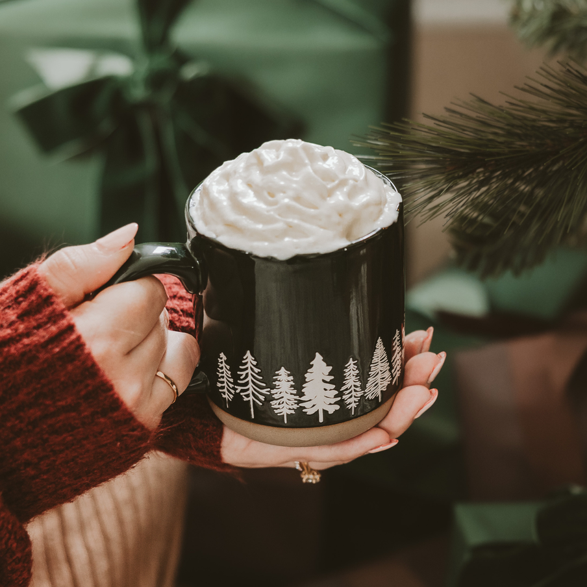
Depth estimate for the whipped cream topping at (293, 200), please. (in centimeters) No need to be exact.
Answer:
42 cm.
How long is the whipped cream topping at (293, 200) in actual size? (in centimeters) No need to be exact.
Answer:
That's around 8 cm.
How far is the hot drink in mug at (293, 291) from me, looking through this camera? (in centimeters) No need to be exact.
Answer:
Estimated at 42 cm.
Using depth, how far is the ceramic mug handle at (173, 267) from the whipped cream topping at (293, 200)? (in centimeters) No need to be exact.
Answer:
6 cm or so.
